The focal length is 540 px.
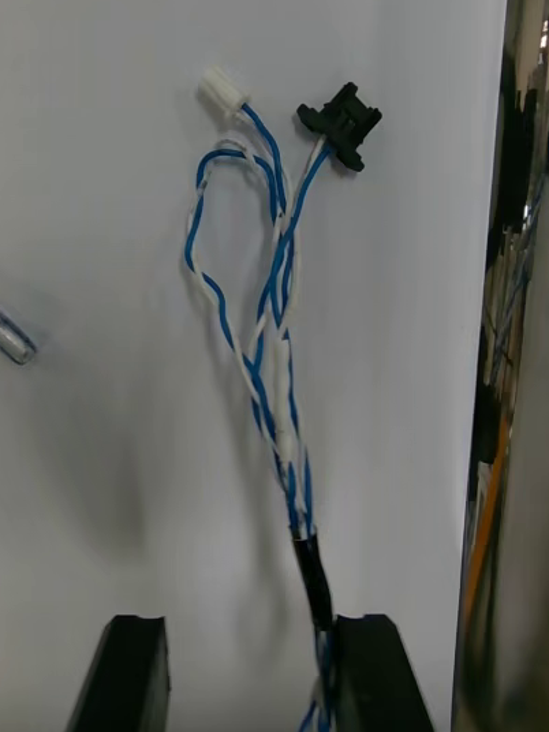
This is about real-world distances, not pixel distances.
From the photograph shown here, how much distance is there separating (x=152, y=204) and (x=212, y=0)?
35 millimetres

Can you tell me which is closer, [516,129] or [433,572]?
[516,129]

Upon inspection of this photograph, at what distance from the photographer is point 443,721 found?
0.479 ft

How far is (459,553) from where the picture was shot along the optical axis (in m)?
0.131

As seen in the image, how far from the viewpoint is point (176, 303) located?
0.104 metres

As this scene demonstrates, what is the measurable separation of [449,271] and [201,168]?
0.175 feet

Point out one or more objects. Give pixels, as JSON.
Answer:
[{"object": "twisted cable", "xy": [272, 328]}]

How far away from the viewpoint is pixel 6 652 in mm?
120

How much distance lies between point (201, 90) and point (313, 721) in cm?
15.0

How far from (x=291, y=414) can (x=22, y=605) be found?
0.074m

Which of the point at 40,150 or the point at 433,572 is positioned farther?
the point at 433,572

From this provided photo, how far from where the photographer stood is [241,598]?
0.126 meters

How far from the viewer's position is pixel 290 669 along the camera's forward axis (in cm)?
13.4

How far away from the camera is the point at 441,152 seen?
104mm

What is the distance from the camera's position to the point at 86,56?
89mm

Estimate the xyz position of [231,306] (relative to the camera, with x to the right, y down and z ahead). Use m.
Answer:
(-0.008, -0.012, 0.105)

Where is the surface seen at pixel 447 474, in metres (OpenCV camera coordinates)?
(0.039, 0.025, 0.124)
